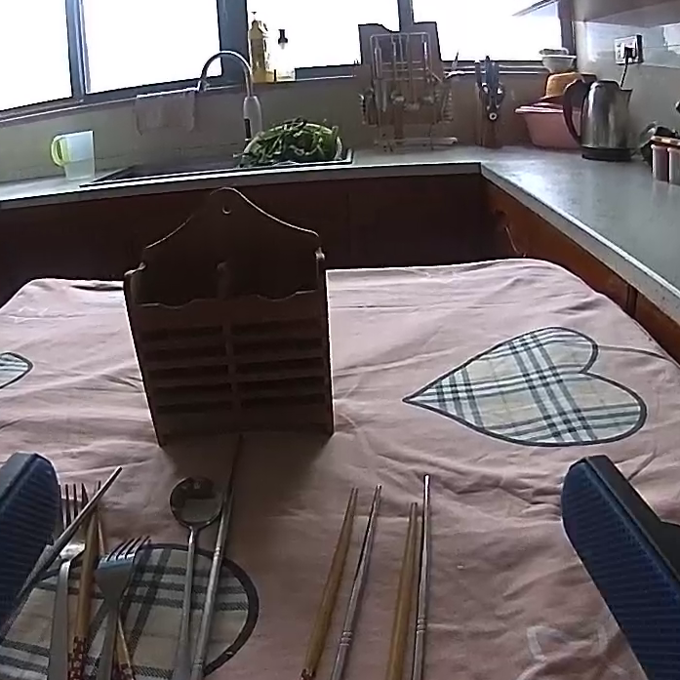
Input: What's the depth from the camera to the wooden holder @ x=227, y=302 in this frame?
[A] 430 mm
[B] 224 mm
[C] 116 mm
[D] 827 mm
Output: A
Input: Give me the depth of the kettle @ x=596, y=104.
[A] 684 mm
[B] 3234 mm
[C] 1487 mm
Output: C
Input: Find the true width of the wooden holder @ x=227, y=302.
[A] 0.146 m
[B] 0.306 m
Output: A
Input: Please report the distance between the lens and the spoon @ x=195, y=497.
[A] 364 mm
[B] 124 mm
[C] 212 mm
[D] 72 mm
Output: A
